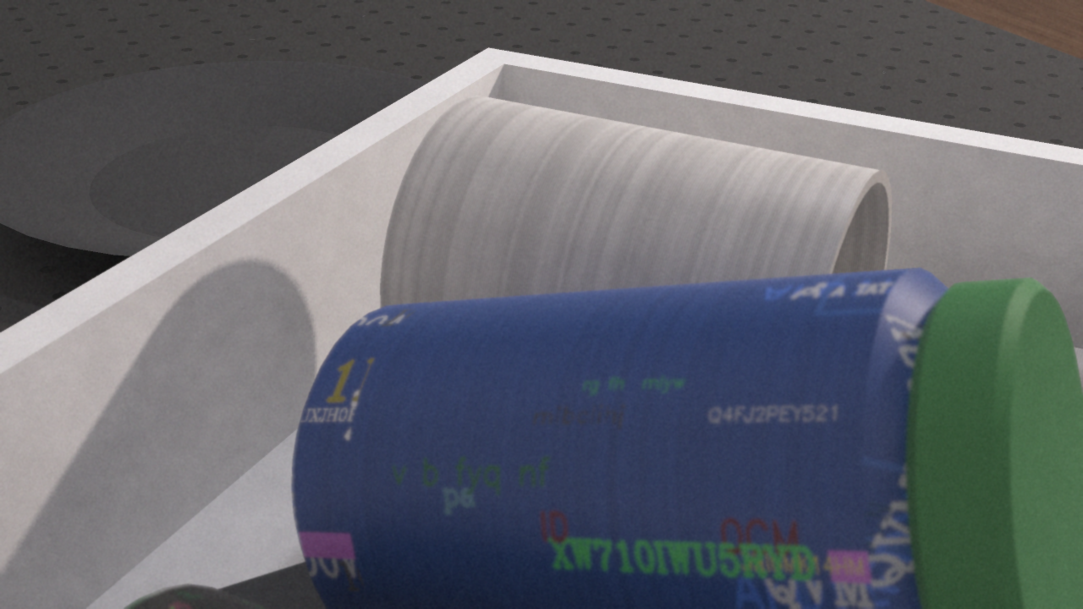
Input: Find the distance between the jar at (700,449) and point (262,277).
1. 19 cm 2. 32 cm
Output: 1
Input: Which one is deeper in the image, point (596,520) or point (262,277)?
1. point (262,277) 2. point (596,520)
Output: 1
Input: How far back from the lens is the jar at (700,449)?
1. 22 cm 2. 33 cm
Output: 1
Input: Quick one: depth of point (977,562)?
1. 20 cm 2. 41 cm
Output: 1
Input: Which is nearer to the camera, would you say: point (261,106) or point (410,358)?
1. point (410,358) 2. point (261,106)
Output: 1
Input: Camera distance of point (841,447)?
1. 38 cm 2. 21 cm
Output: 2
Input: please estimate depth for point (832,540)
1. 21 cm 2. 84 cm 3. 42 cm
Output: 1
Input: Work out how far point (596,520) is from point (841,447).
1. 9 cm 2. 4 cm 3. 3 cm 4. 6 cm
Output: 2
